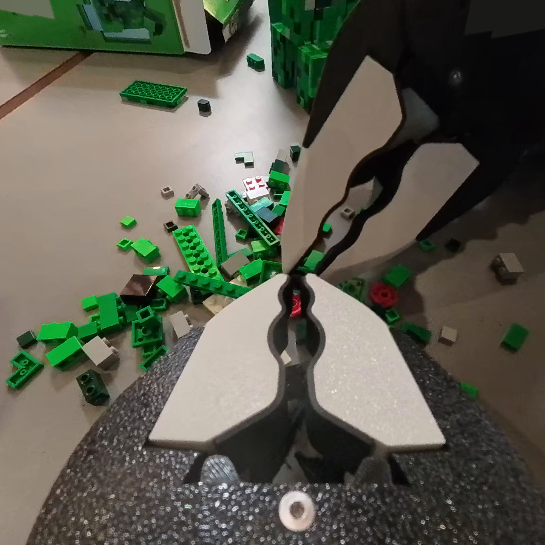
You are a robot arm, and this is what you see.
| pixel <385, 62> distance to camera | 12.4 cm |
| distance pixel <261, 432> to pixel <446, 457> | 3.9 cm |
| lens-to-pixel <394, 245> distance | 13.8 cm |
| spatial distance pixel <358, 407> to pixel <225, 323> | 4.8 cm |
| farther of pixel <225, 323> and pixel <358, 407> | pixel <225, 323> |
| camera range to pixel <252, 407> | 6.8 cm |
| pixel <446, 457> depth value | 5.6 cm |
